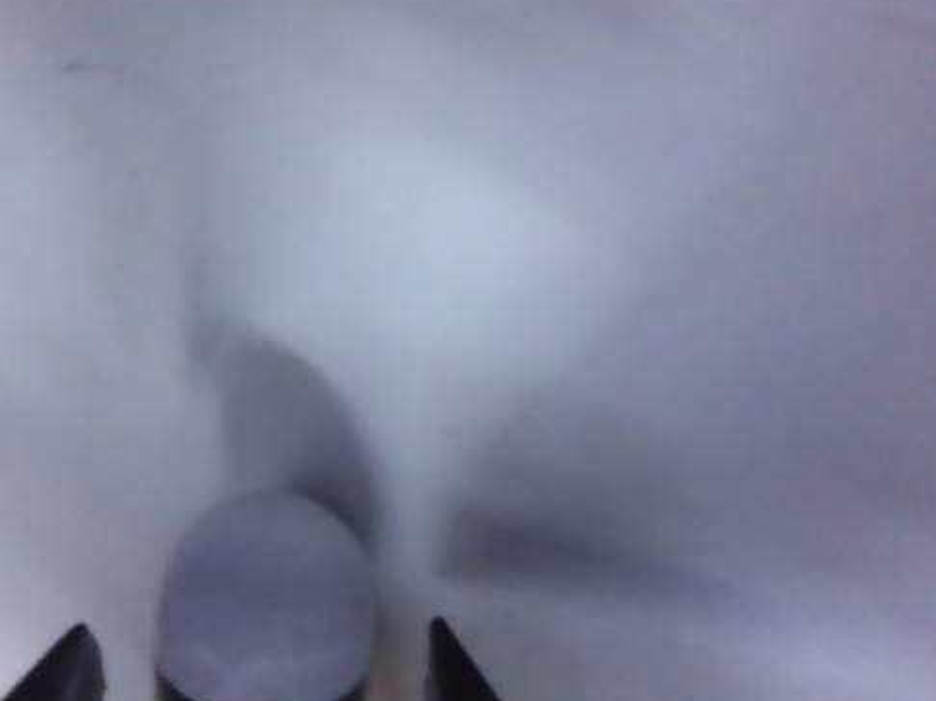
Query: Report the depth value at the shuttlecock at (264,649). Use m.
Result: ~0.094 metres.
